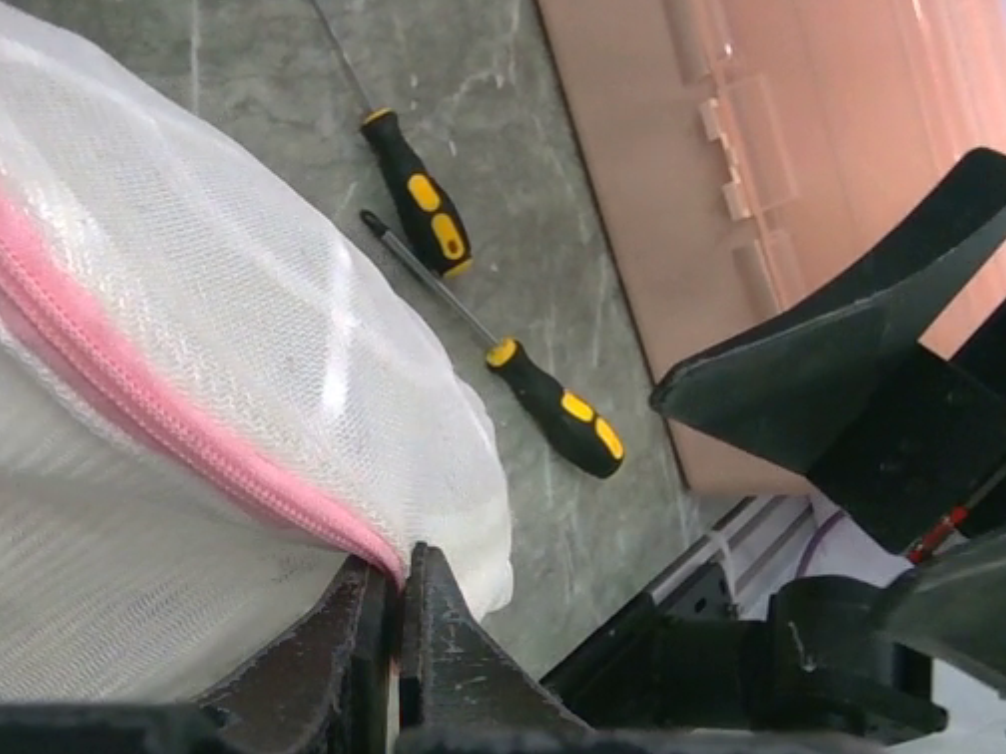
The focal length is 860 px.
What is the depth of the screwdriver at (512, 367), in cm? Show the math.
Actual size ≈ 19.5 cm
Edges: (359, 214), (615, 470)
Apparent size = √((615 − 359)² + (470 − 214)²) = 362 px
Distance = focal length × actual size / apparent size = 860 × 19.5 / 362 = 46.3 cm
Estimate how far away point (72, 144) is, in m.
0.11
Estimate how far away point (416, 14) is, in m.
0.46
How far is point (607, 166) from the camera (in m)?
0.54
